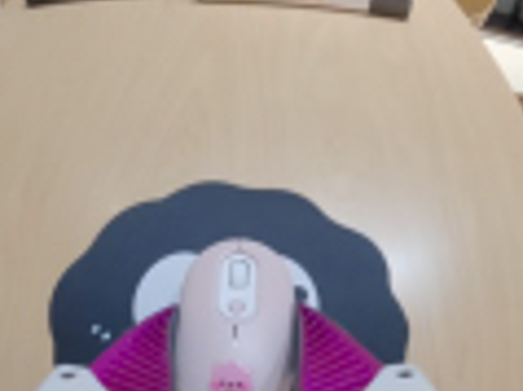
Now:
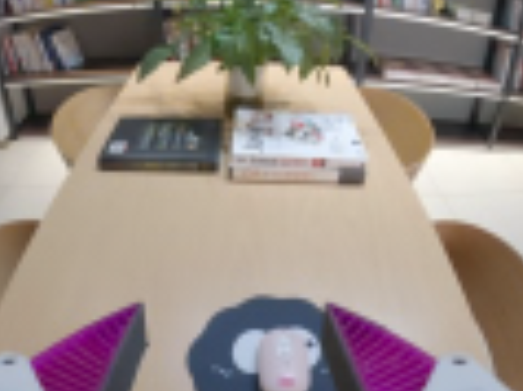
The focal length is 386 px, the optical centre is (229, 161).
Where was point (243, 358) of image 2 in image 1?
[151, 310]
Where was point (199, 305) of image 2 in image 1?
[99, 198]
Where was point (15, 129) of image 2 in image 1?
hidden
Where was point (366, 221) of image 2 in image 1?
[416, 71]
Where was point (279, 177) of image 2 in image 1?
out of view
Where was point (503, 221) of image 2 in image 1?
out of view
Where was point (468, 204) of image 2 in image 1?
hidden
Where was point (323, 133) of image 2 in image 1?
out of view
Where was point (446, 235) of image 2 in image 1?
out of view
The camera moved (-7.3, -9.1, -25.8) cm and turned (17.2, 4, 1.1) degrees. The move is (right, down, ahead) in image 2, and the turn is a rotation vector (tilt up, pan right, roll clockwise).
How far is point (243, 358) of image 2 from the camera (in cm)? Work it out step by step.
Same point in image 1: (151, 310)
Lens distortion: too large to triangulate
Depth by eye ~ 43.1 cm
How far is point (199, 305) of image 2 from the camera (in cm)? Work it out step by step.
Same point in image 1: (99, 198)
Lens distortion: too large to triangulate
Depth by eye ~ 50.3 cm
